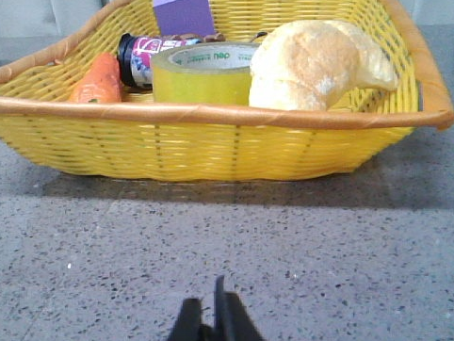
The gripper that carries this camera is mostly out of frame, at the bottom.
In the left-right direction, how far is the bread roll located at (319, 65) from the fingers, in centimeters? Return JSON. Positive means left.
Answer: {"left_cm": -6.5}
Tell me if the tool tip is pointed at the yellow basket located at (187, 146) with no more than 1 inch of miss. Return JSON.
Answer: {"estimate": true}
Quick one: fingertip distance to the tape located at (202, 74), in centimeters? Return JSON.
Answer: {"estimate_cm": 23.9}
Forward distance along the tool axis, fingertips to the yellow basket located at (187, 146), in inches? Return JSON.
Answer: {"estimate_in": 6.9}
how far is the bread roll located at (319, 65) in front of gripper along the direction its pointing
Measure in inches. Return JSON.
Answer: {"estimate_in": 7.6}
